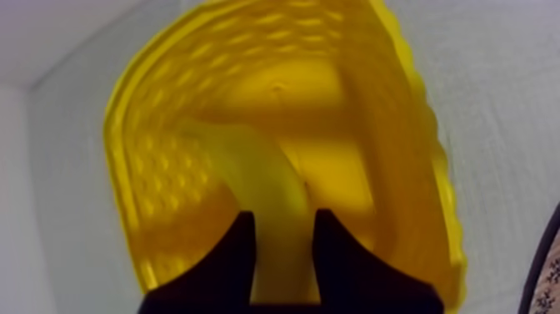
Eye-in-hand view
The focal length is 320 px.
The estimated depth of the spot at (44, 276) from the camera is 37.8 cm.
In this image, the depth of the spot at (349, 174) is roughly 24.8 cm.
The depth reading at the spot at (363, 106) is 23.9 cm.
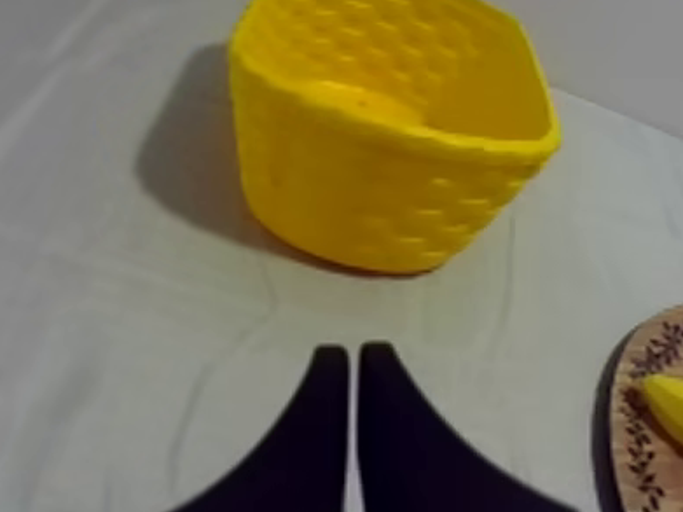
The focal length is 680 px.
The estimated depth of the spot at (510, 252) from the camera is 47.4 cm.
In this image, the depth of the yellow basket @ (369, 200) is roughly 35.4 cm.
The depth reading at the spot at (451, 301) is 41.6 cm.
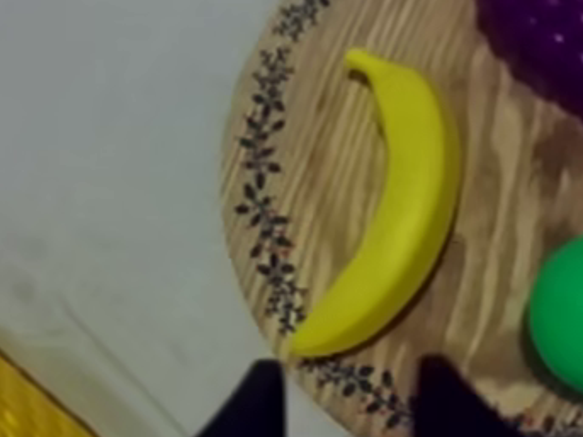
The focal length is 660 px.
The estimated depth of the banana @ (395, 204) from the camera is 29.4 cm.
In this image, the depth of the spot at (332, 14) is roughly 36.4 cm.
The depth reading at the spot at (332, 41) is 36.1 cm.
